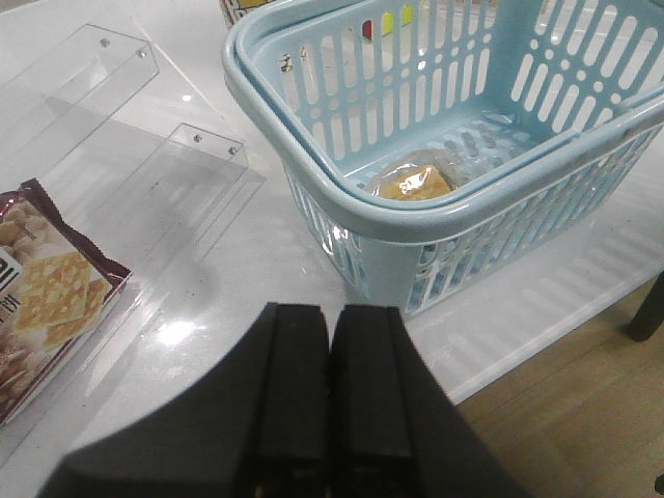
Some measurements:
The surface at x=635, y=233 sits 45.8 centimetres from the camera.
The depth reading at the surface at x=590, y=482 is 103.7 centimetres.
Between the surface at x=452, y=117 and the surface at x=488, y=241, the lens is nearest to the surface at x=488, y=241.
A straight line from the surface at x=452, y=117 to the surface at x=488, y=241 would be 22.2 centimetres long.
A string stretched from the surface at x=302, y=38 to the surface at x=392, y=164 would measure 16.7 centimetres.
